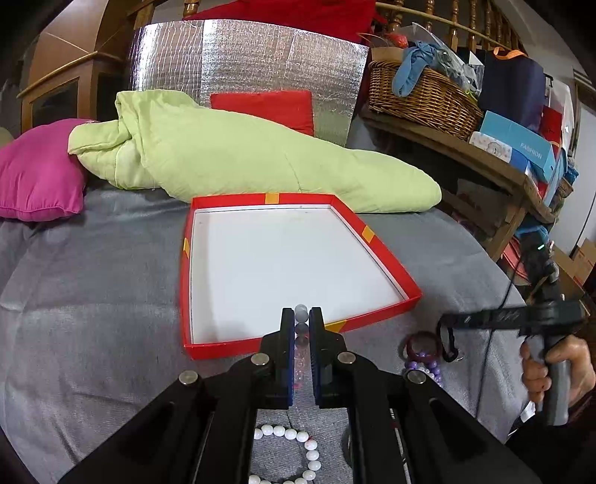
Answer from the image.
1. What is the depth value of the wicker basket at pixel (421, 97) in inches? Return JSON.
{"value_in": 21.7}
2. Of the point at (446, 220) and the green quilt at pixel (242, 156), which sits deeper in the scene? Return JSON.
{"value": "point at (446, 220)"}
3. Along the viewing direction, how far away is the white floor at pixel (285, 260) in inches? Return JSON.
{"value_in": 11.9}
